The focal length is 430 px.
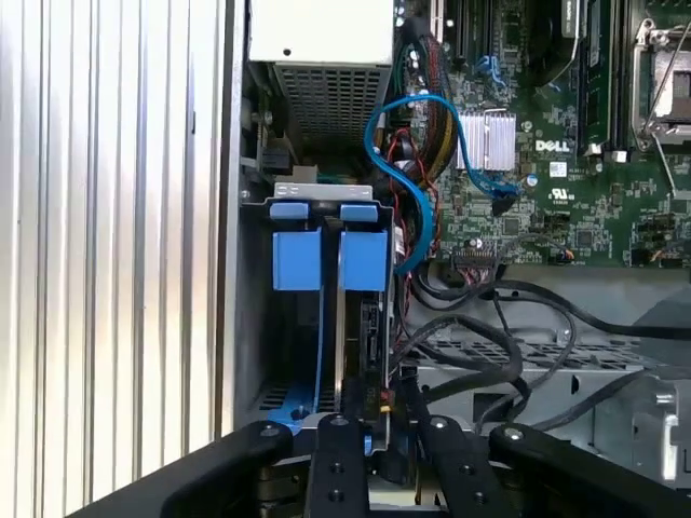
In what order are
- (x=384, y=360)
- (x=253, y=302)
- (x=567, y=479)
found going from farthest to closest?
(x=253, y=302) → (x=384, y=360) → (x=567, y=479)

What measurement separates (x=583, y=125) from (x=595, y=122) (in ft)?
0.04

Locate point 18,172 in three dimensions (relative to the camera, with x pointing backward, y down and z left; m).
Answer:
(-0.335, -0.073, 0.258)

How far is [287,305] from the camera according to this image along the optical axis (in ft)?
1.09

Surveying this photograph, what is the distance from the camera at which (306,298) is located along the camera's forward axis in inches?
13.23

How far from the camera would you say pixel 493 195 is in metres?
0.32

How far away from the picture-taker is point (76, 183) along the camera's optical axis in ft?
1.10

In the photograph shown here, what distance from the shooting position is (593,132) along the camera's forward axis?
12.28 inches

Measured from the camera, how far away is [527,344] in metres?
0.32

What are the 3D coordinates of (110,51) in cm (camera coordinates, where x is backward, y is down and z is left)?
(-33.9, -17.1, 18.8)

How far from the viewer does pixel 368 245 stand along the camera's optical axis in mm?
191

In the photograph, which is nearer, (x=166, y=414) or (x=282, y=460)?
(x=282, y=460)

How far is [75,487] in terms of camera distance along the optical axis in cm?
33.3

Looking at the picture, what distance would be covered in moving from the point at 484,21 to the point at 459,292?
0.683ft

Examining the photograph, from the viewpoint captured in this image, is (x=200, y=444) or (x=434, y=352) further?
(x=200, y=444)

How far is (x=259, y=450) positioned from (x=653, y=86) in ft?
1.28

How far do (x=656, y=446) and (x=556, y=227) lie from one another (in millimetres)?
178

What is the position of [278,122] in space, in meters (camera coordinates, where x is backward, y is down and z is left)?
(-0.218, -0.073, 0.034)

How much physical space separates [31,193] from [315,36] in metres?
0.28

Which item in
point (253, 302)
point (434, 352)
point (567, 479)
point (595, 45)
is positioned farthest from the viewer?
point (595, 45)

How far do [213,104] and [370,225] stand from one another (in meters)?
0.22

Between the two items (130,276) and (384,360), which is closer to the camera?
(384,360)

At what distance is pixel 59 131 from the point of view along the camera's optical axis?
0.34m
